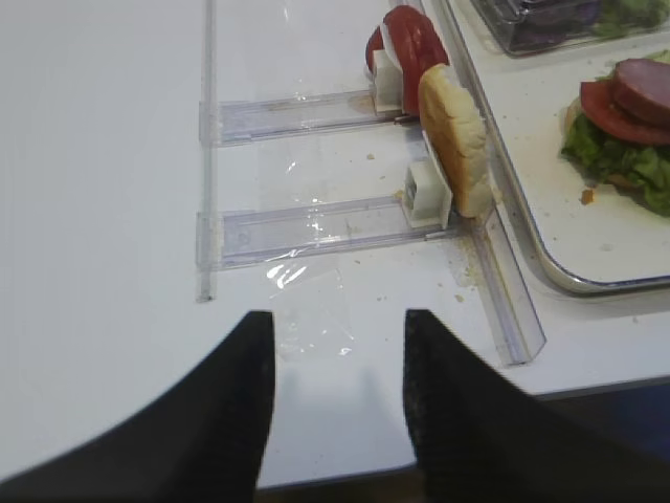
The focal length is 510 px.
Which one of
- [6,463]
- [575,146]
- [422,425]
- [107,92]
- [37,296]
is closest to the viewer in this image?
[422,425]

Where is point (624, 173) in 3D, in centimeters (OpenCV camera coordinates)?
(17.9, -3.4, 32.1)

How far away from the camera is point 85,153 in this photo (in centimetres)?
37.3

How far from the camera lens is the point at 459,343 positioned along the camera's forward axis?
9.9 centimetres

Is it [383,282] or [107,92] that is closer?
[383,282]

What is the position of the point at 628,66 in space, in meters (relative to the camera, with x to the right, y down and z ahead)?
(0.186, -0.103, 0.330)

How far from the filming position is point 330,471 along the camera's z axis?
0.253 metres

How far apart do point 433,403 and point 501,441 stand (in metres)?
0.027

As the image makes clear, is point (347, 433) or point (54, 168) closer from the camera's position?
point (347, 433)

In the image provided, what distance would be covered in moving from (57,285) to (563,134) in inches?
13.70

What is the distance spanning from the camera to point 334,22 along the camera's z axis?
44.5 cm

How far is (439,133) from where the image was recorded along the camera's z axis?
0.283m

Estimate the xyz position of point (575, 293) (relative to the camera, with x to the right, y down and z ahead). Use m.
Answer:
(0.138, 0.038, 0.298)

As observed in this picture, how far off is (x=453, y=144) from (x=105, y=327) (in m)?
0.222

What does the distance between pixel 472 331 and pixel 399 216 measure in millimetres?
87

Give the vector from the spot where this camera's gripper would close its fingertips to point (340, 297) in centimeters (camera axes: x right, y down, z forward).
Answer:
(0.2, 1.3, 18.2)

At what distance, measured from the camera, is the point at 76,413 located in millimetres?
273

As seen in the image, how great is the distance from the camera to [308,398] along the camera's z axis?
0.893ft

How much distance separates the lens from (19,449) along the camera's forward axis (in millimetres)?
265

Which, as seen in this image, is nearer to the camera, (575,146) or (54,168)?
(575,146)

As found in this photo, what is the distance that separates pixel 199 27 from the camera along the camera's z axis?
449 mm

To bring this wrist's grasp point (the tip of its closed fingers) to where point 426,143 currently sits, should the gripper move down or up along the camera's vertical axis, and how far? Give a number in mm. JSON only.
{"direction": "up", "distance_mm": 76}

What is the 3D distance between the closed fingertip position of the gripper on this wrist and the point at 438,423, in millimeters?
37

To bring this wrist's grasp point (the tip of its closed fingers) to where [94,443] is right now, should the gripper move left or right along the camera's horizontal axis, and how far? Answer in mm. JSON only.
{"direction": "left", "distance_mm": 32}

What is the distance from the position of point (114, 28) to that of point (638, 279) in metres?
0.445

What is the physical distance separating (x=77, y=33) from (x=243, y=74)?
162mm

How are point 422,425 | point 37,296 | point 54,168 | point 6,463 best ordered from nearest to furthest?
point 422,425, point 6,463, point 37,296, point 54,168
